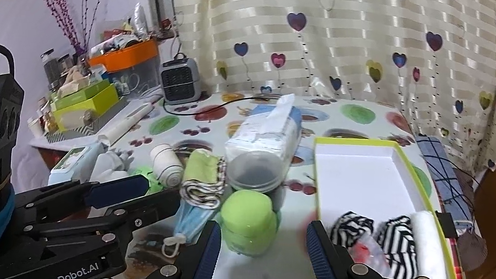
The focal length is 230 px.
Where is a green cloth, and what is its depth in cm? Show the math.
Position in the image: (200, 166)
Edge pixels: (186, 164), (217, 167)
Apparent size = sqrt((217 - 186)**2 + (167 - 164)**2) = 31 px
Real size ~ 4.2 cm
Depth = focal length * real size / apparent size = 230 * 4.2 / 31 = 31.2 cm
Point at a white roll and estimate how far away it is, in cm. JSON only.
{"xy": [426, 237], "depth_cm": 18.4}
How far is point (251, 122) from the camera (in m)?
0.350
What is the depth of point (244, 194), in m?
0.237
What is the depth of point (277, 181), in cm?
25.7
